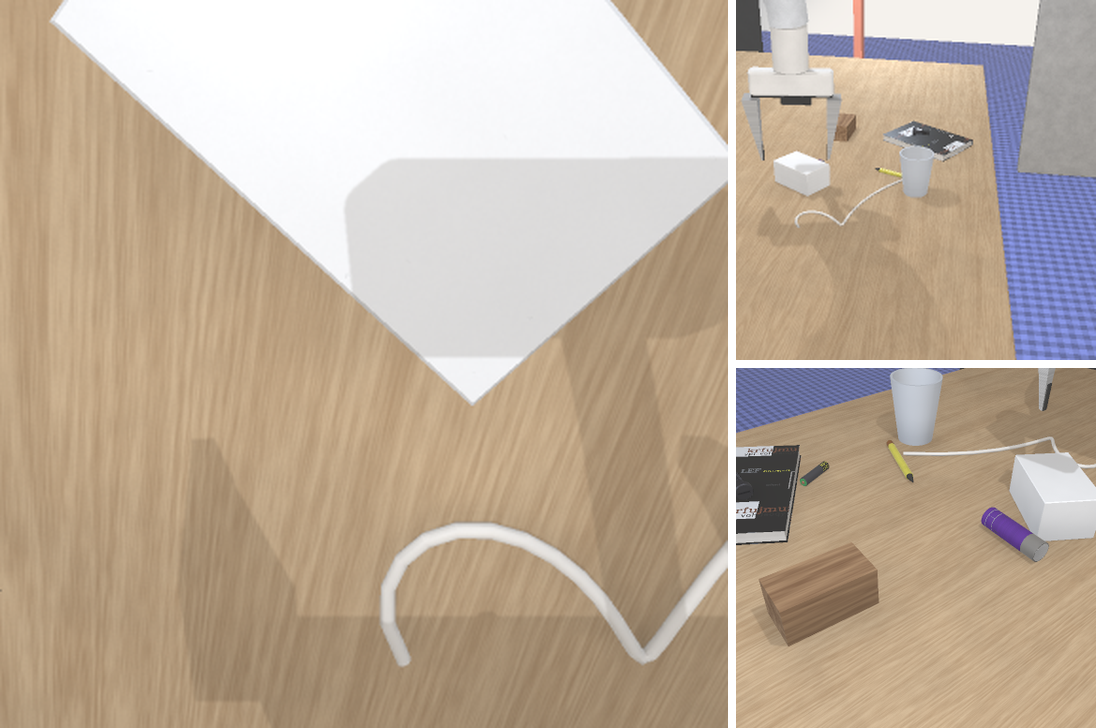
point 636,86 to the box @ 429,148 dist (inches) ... 1.3
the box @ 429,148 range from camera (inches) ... 4.2
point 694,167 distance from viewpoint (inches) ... 4.2
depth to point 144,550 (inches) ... 7.8
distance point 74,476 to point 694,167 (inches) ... 6.6
